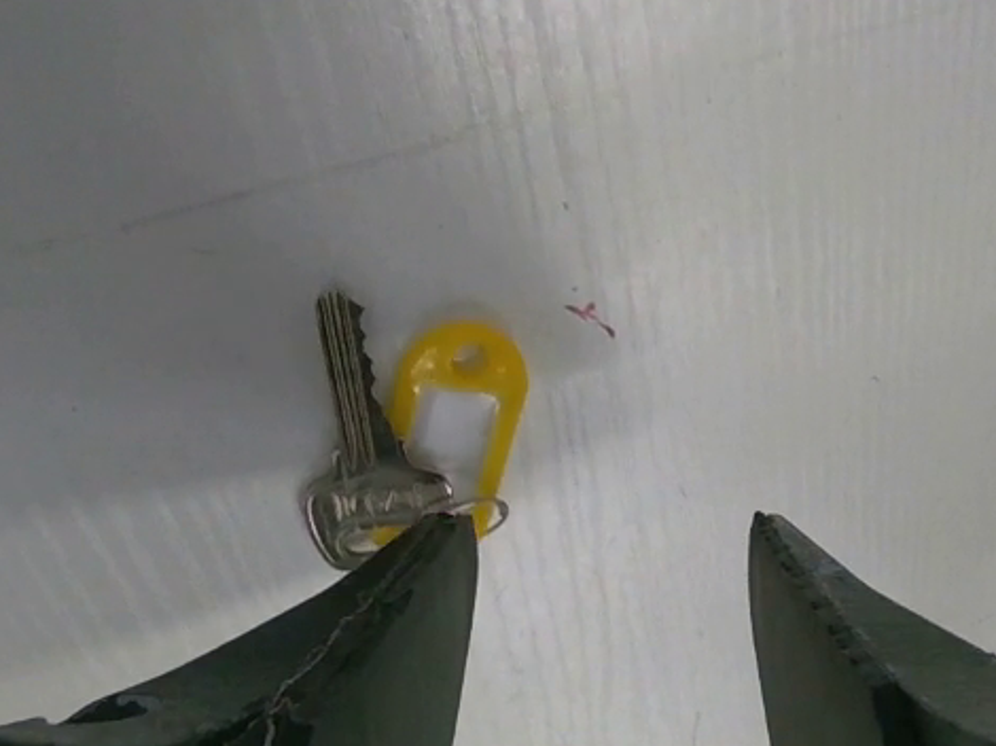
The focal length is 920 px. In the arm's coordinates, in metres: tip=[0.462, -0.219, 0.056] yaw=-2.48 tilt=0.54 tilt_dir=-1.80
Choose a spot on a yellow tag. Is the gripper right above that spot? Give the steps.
Yellow tag: pixel (458, 378)
Where the gripper would land: (540, 435)
Error right in the picture ≈ -0.015 m
Error up in the picture ≈ 0.015 m
Picture right, in the arm's axes = (cos(yaw), sin(yaw)) = (cos(-2.48), sin(-2.48)) = (-0.789, -0.614)
Picture up, in the arm's axes = (-sin(yaw), cos(yaw)) = (0.614, -0.789)
Move = error right × picture right + error up × picture up = -0.015 × (-0.789, -0.614) + 0.015 × (0.614, -0.789) = (0.021, -0.003) m
Target = tip + move = (0.462, -0.219) + (0.021, -0.003) = (0.483, -0.222) m
Length of the move = √(0.021² + (-0.003)²) = 0.021 m
Lined up (within 0.02 m)? 0.021 ≥ 0.02, so no
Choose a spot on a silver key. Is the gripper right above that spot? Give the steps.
Silver key: pixel (378, 492)
Where the gripper would land: (540, 435)
Error right in the picture ≈ -0.032 m
Error up in the picture ≈ -0.003 m
Picture right, in the arm's axes = (cos(yaw), sin(yaw)) = (cos(-2.48), sin(-2.48)) = (-0.789, -0.614)
Picture up, in the arm's axes = (-sin(yaw), cos(yaw)) = (0.614, -0.789)
Move = error right × picture right + error up × picture up = -0.032 × (-0.789, -0.614) + (-0.003) × (0.614, -0.789) = (0.023, 0.022) m
Target = tip + move = (0.462, -0.219) + (0.023, 0.022) = (0.485, -0.197) m
Length of the move = √(0.023² + 0.022²) = 0.032 m
Lined up (within 0.02 m)? 0.032 ≥ 0.02, so no
